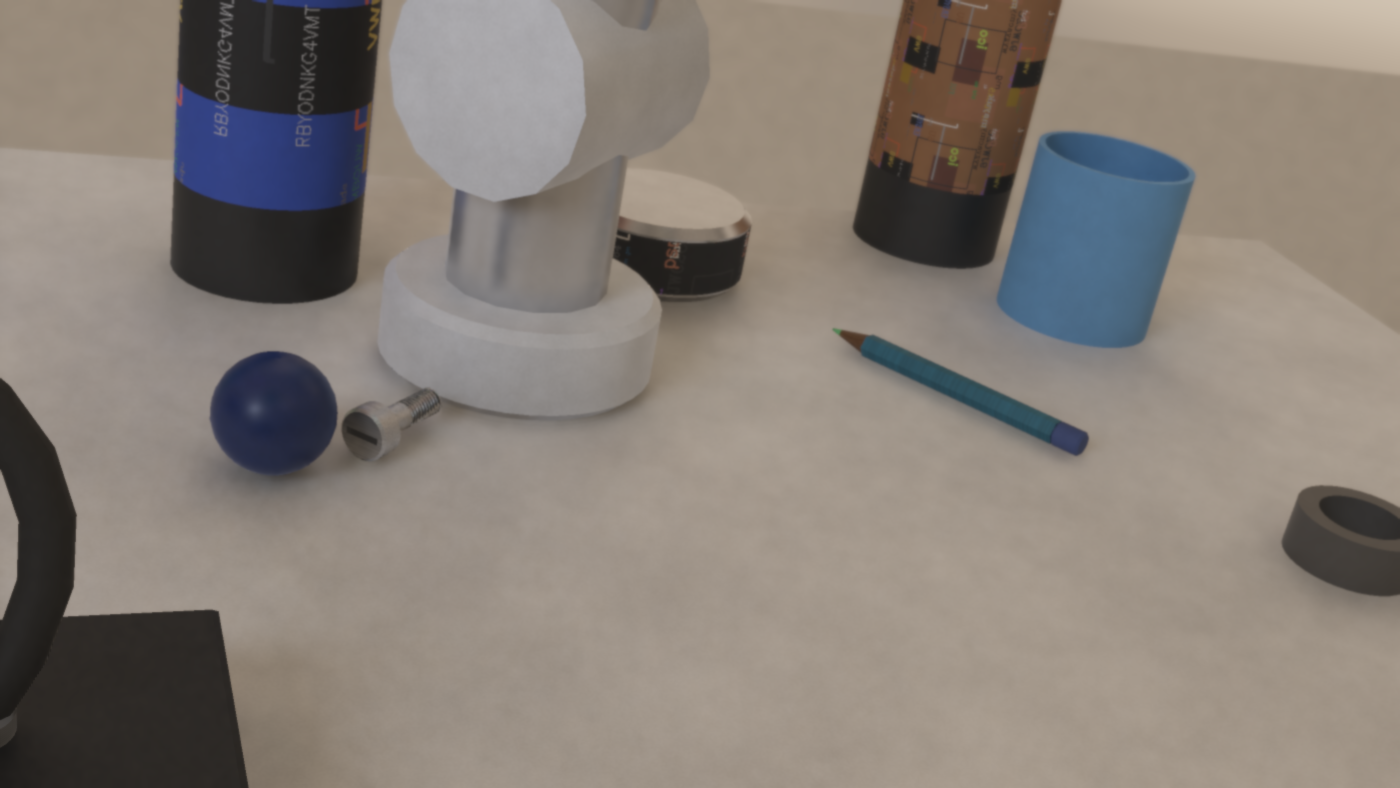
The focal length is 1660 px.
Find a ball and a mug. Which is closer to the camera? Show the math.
Ball: at (273, 413), depth ≈ 51.8 cm
Mug: at (1094, 238), depth ≈ 75.4 cm
Compare the depths: 51.8 < 75.4
Closer: ball
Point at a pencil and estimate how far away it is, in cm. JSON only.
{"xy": [969, 392], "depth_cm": 68.4}
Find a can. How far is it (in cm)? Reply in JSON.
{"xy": [681, 235], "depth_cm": 72.0}
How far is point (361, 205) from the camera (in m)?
0.680
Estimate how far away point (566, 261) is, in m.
0.605
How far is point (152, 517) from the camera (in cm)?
50.7
